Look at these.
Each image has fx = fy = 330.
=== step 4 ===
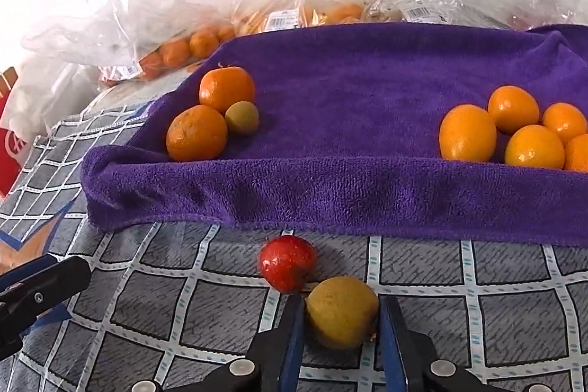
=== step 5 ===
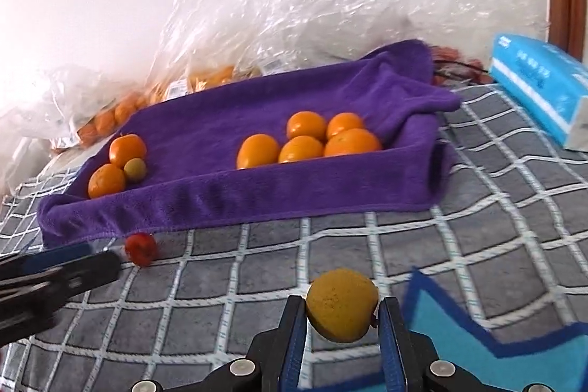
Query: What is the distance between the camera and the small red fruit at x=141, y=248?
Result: 192 millimetres
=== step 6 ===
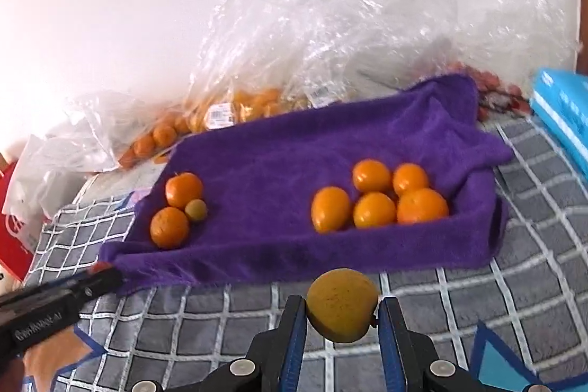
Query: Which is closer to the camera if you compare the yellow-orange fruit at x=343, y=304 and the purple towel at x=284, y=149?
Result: The yellow-orange fruit
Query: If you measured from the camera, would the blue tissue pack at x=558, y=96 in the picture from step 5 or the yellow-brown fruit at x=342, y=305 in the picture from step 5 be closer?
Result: The yellow-brown fruit
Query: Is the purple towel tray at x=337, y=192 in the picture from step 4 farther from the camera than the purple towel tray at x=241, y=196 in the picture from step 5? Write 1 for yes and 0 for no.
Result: 0
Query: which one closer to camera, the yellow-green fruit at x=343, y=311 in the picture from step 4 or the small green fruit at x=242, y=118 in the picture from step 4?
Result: The yellow-green fruit
